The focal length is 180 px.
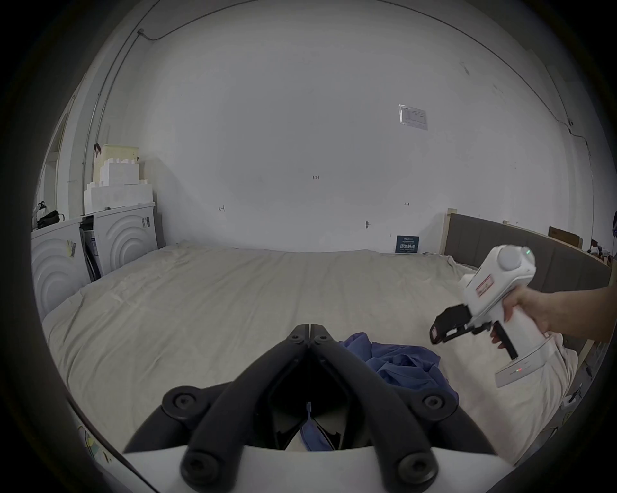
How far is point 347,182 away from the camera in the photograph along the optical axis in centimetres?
106.0

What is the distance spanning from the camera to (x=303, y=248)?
1.181 meters

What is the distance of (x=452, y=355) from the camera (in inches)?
11.72

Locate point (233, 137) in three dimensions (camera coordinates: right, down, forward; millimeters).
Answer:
(-505, -734, 1015)

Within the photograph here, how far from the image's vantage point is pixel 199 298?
1.692 feet

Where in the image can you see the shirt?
(400, 363)

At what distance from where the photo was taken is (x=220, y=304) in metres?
0.503

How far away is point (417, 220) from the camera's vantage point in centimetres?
108.6

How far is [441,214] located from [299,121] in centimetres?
114.2

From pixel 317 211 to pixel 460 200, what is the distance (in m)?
1.078

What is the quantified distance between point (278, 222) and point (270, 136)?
56.9 centimetres

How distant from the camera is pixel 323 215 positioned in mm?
1122

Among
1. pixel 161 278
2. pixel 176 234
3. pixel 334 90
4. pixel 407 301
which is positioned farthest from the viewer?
pixel 176 234

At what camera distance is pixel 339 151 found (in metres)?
1.014

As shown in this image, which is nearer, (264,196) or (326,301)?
(326,301)

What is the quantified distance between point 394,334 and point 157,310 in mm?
688

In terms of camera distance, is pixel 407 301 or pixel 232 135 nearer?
pixel 407 301

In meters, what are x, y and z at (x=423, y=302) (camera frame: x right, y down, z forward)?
(0.391, 0.190, 0.529)
